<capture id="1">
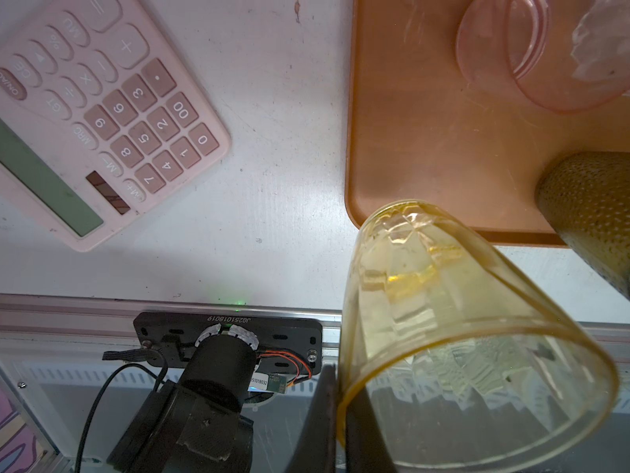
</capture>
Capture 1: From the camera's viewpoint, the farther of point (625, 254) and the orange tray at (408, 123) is the orange tray at (408, 123).
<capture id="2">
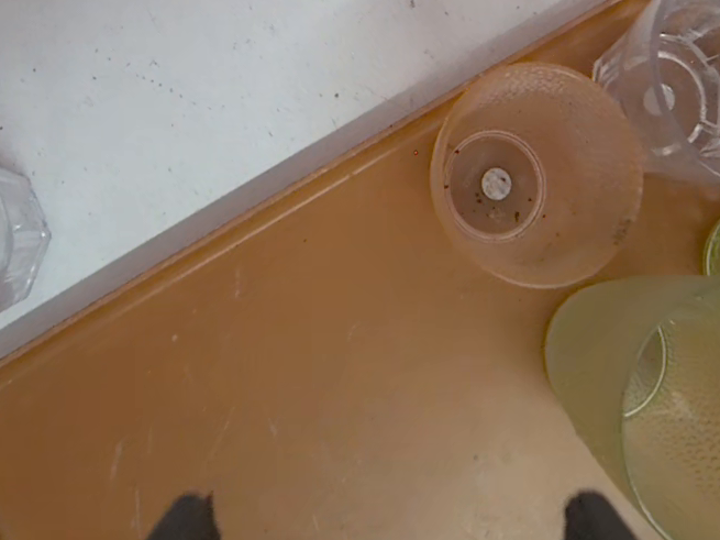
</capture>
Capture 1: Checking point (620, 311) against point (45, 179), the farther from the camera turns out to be point (620, 311).
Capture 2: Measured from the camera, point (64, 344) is 32.8 cm away.
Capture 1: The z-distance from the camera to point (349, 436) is 6.4 cm.
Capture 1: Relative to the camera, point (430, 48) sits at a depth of 16.8 cm.
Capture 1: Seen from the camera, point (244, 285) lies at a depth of 27.5 cm.
